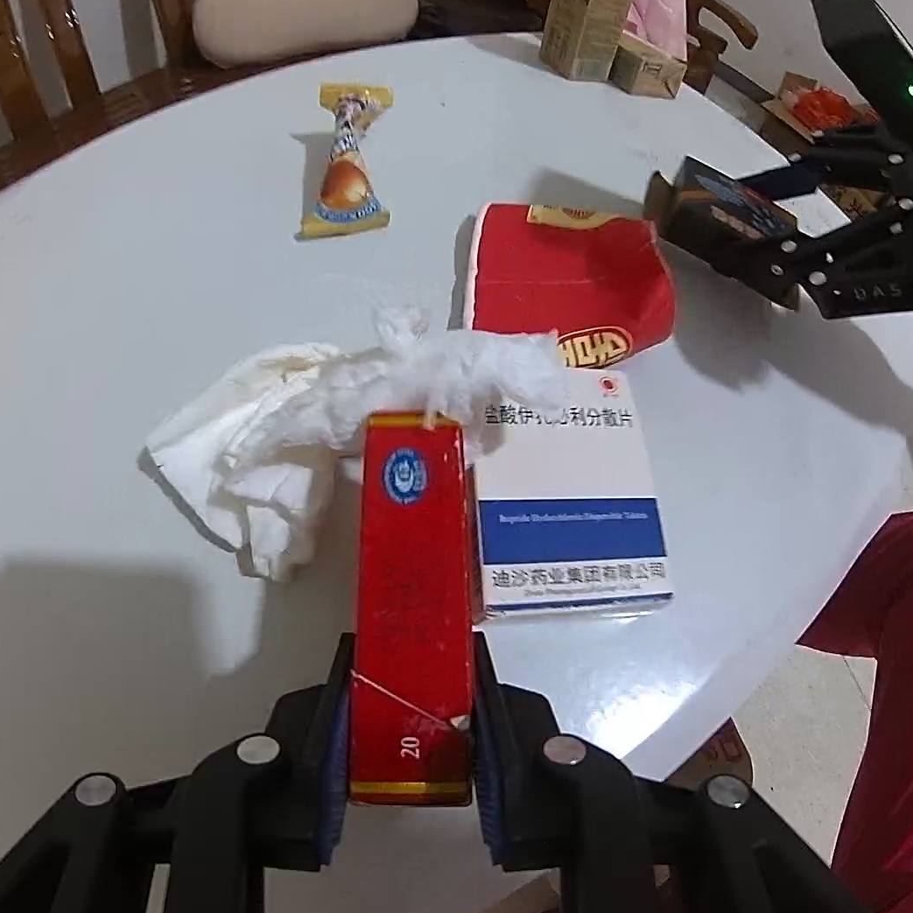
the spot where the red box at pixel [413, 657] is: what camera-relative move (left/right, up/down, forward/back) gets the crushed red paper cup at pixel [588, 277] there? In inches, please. left 2.7 inches, down 4.7 inches, back 3.5 inches
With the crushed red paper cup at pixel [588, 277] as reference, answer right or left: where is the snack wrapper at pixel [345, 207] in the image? left
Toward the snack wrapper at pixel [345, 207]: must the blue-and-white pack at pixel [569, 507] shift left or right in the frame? left
